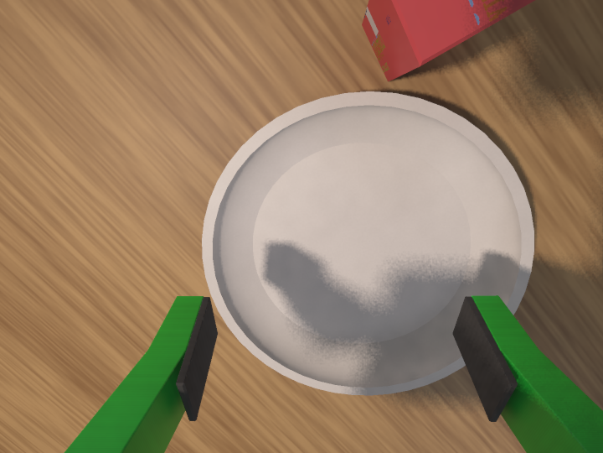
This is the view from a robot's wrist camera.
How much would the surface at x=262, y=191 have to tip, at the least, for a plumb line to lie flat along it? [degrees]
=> about 65 degrees
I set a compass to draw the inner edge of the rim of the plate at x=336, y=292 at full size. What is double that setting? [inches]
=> about 4.9 in
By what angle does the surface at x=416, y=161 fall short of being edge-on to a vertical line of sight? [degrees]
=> about 89 degrees
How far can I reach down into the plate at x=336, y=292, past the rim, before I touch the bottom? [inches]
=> about 0.5 in
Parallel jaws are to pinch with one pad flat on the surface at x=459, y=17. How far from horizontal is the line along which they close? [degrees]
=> about 90 degrees
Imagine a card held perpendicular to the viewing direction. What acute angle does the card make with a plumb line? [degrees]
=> about 71 degrees
